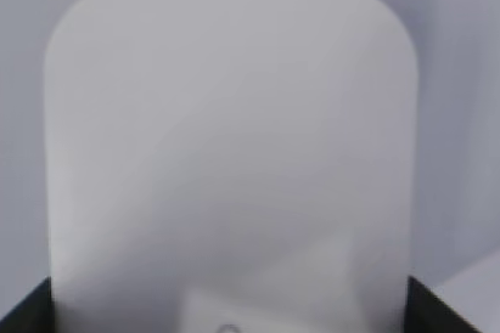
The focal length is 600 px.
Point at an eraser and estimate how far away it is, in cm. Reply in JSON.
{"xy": [230, 195], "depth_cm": 9.7}
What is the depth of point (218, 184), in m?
0.10
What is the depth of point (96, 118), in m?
0.10
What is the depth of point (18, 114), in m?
0.13
